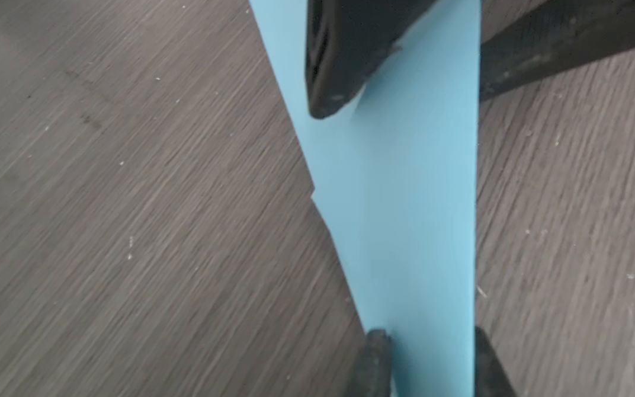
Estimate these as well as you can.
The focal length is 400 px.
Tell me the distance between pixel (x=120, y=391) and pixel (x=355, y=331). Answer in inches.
Somewhere around 3.1 in.

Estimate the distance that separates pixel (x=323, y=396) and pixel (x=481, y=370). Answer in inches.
Around 2.2 in.

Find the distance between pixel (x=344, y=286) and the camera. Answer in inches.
Maybe 5.2 in.

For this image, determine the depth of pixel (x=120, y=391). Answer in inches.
6.1 in from the camera.

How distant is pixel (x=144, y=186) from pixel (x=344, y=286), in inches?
Best guess: 4.0 in.

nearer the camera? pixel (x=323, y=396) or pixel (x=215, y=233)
That would be pixel (x=323, y=396).

